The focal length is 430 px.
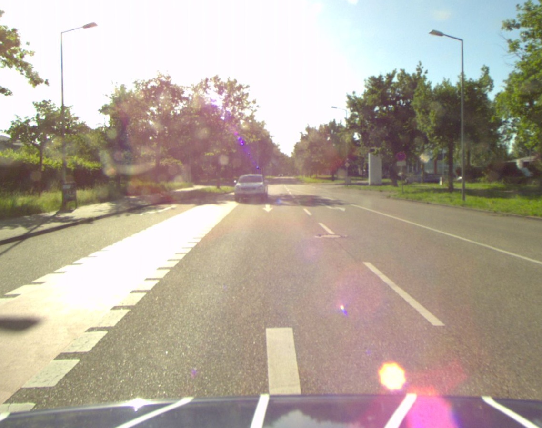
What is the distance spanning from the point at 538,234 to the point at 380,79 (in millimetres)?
28436

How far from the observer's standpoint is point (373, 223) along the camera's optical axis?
14.3 metres

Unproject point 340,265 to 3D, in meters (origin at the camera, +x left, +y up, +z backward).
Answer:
(-1.24, -0.90, -7.88)

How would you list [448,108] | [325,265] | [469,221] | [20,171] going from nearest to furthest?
[325,265], [469,221], [20,171], [448,108]

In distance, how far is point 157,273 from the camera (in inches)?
300

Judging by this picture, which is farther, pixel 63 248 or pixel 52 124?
pixel 52 124

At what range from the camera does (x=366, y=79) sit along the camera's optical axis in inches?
1475

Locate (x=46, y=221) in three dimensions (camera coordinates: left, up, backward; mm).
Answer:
(8188, -248, -15751)

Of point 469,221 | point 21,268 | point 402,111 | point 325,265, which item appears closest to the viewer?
point 325,265

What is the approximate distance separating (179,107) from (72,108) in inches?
957

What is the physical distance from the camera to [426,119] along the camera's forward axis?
2735cm

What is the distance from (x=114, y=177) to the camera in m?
39.9

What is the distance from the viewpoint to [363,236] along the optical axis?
1147 cm

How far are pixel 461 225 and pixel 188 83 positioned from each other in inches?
1478

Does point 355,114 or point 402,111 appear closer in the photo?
point 402,111

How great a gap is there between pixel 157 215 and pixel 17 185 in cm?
1141

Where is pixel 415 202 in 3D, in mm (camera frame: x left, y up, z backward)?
(-8266, 714, -25087)

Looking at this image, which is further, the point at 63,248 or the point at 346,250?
the point at 63,248

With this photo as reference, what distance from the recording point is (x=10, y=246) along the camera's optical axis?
11.1 metres

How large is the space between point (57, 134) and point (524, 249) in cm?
2047

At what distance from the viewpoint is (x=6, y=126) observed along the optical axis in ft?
71.8

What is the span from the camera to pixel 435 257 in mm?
8612

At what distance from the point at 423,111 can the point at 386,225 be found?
1642 centimetres
